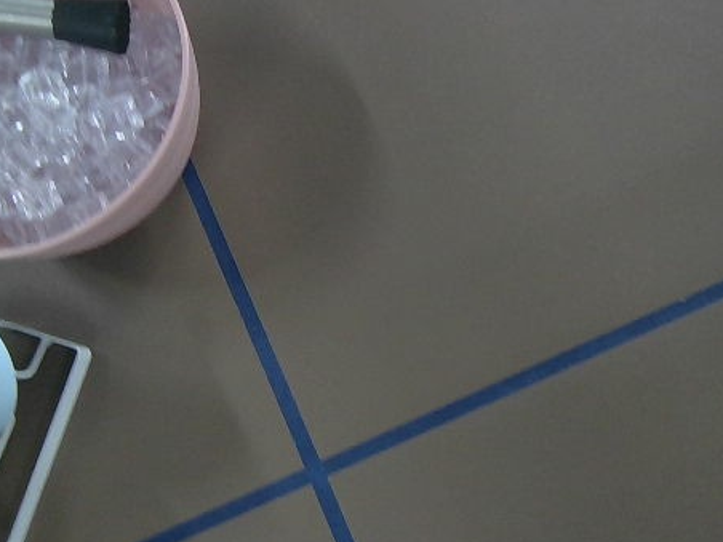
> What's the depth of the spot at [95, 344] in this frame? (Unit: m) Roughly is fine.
The camera is 0.45 meters from the spot at [95, 344].
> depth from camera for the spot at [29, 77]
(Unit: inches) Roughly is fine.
Its depth is about 17 inches.
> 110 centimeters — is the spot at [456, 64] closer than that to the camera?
Yes
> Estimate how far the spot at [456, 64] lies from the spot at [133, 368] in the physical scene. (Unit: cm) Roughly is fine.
Straight line: 27 centimeters.
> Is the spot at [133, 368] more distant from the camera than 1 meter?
No
